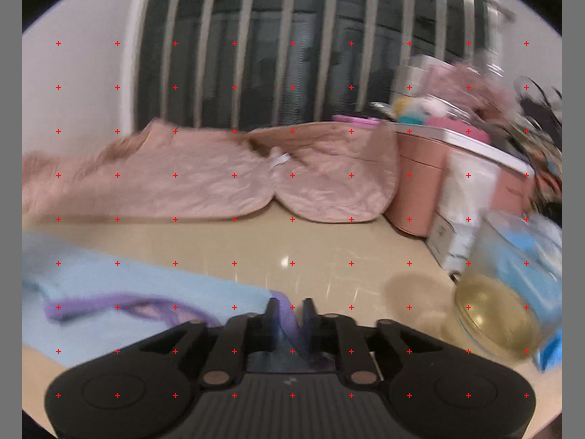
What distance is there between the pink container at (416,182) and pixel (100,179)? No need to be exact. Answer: approx 22 inches
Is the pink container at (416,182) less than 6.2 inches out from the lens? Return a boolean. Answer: False
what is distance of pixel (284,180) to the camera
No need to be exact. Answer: I'd say 16 inches.
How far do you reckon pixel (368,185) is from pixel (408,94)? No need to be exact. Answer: I get 15 inches.
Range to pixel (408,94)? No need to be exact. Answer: The camera is 20 inches from pixel (408,94).
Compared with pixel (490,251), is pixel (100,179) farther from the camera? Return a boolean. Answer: True
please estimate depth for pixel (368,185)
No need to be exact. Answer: Around 15 inches.
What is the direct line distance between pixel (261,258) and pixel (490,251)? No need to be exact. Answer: Roughly 8 inches.
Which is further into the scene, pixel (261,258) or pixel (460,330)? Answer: Pixel (261,258) is the more distant one.
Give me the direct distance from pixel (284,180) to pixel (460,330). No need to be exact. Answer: Close to 14 inches.
